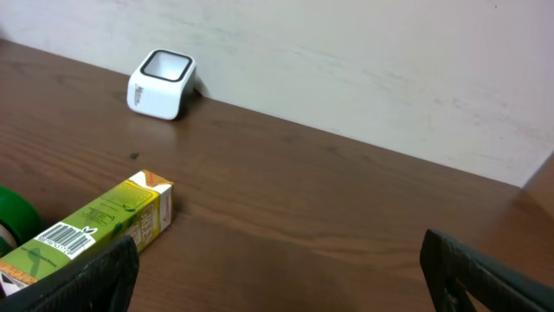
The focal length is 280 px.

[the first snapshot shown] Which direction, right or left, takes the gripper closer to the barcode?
left
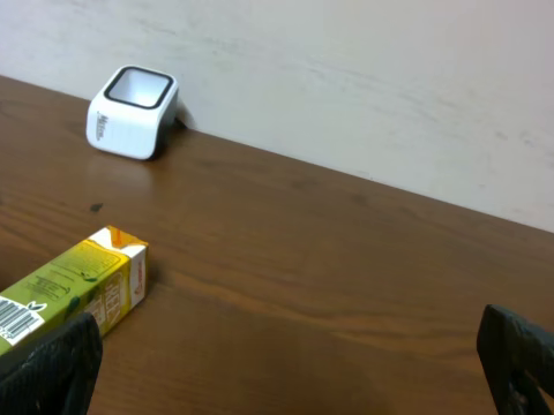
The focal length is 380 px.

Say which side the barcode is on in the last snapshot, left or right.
left
